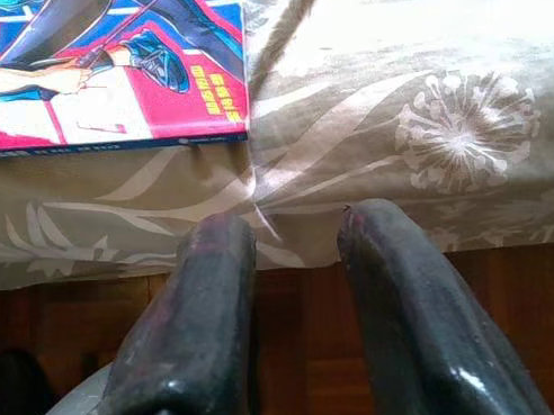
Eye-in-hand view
What depth would a depth sensor at the camera report for pixel 377,159? -> roughly 26.2cm
Camera-wise, pixel 502,46 or pixel 23,181, which is closer? -> pixel 502,46
How far back from the lens is pixel 10,52? -> roughly 21.7cm
